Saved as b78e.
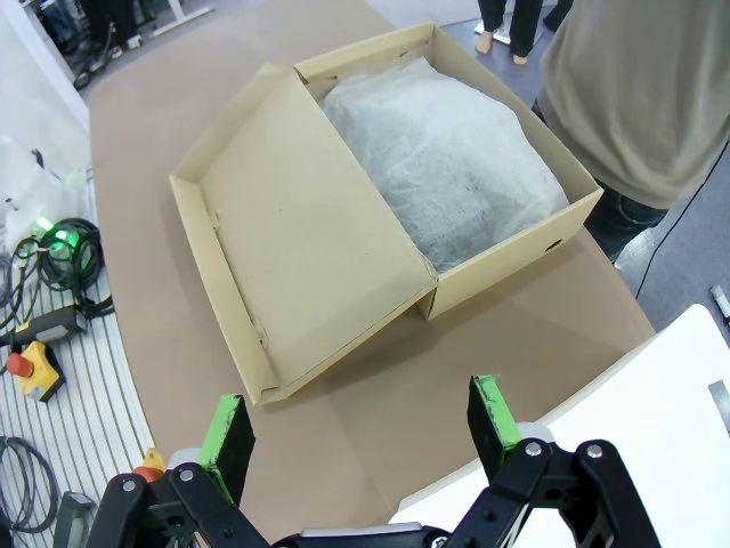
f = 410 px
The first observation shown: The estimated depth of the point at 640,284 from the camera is 52.7 inches.
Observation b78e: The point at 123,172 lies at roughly 22.6 inches from the camera.
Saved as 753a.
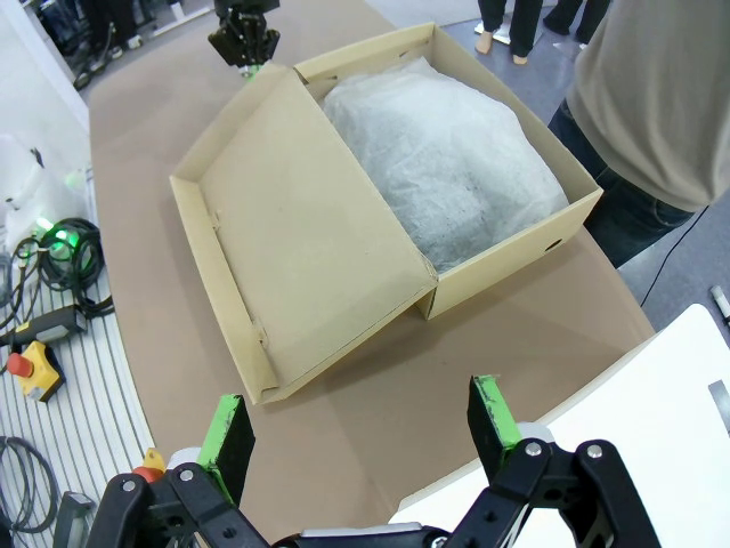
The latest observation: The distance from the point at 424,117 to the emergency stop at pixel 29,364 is 28.4 inches.
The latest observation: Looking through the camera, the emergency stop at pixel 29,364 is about 20.7 inches away.
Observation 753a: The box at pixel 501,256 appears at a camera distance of 14.6 inches.
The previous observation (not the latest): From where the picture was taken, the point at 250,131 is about 18.9 inches away.
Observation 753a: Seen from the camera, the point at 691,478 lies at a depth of 10.9 inches.
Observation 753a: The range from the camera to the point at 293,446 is 16.2 inches.
